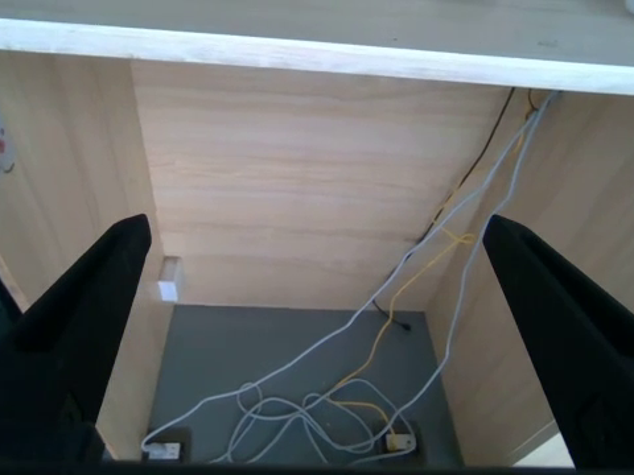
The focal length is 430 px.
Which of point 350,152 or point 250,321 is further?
point 250,321

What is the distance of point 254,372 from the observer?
45.38 inches

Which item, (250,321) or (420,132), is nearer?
(420,132)

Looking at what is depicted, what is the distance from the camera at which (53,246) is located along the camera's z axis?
495 millimetres

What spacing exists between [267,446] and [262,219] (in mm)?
540

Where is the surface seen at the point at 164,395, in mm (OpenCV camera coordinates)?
(-378, 395, 1083)

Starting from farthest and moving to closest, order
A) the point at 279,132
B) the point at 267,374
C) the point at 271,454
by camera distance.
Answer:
the point at 267,374
the point at 271,454
the point at 279,132

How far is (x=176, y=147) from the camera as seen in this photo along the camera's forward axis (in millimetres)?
878

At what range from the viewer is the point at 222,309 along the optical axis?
125.8cm

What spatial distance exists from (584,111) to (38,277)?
833 millimetres

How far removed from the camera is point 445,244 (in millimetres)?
1137

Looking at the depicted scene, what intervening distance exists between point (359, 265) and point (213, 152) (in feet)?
1.63

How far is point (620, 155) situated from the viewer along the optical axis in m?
0.69

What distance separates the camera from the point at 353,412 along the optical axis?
111.8 cm

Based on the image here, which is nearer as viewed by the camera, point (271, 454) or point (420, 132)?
point (420, 132)

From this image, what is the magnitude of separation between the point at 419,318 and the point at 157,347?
2.402 feet

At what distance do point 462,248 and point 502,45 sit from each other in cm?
88.5

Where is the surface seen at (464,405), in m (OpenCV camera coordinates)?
(0.358, 0.410, 1.094)

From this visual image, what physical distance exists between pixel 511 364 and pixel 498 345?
0.05 metres

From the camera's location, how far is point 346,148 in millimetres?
917

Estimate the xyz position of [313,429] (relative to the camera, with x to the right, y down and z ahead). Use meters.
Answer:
(-0.006, 0.472, 1.082)

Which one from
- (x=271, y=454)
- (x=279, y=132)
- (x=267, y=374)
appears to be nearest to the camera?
(x=279, y=132)

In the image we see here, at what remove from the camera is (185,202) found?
98.1 centimetres
